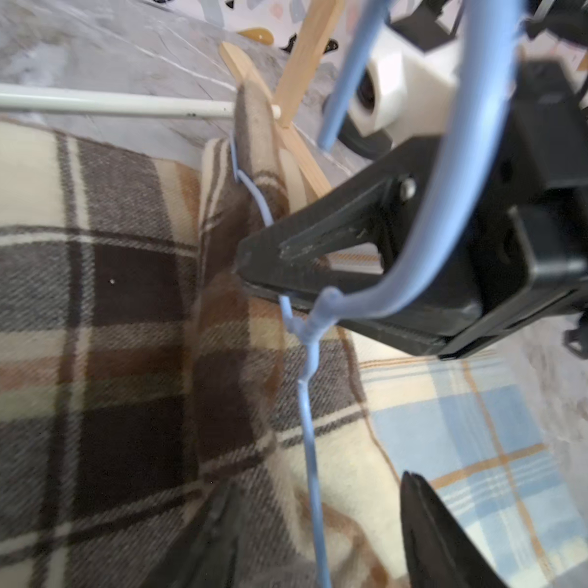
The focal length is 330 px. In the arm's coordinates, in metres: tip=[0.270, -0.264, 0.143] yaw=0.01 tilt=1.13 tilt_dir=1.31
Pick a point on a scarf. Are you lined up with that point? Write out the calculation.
Scarf: at (12, 306)
Spot straight below the gripper: (268, 505)
Offset right in the image ~ -0.115 m
Offset up in the image ~ 0.071 m
Image right, in the arm's axes = (cos(yaw), sin(yaw)) = (cos(0.01), sin(0.01)) = (1.000, 0.010)
Image up, in the arm's axes = (-sin(yaw), cos(yaw)) = (-0.010, 1.000)
Move = offset right * image right + offset up * image up = -0.115 * (1.000, 0.010) + 0.071 * (-0.010, 1.000) = (-0.116, 0.070) m
Goal = tip + move = (0.270, -0.264) + (-0.116, 0.070) = (0.154, -0.194) m
Length of the move = sqrt((-0.116)**2 + 0.070**2) = 0.135 m
Lined up (within 0.02 m)? 0.135 >= 0.02, so no
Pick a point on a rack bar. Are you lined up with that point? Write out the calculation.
Rack bar: at (38, 99)
Spot straight below the gripper: (268, 505)
Offset right in the image ~ -0.170 m
Offset up in the image ~ 0.228 m
Image right, in the arm's axes = (cos(yaw), sin(yaw)) = (cos(0.01), sin(0.01)) = (1.000, 0.010)
Image up, in the arm's axes = (-sin(yaw), cos(yaw)) = (-0.010, 1.000)
Move = offset right * image right + offset up * image up = -0.170 * (1.000, 0.010) + 0.228 * (-0.010, 1.000) = (-0.172, 0.226) m
Goal = tip + move = (0.270, -0.264) + (-0.172, 0.226) = (0.098, -0.038) m
Length of the move = sqrt((-0.172)**2 + 0.226**2) = 0.284 m
Lined up (within 0.02 m)? 0.284 >= 0.02, so no
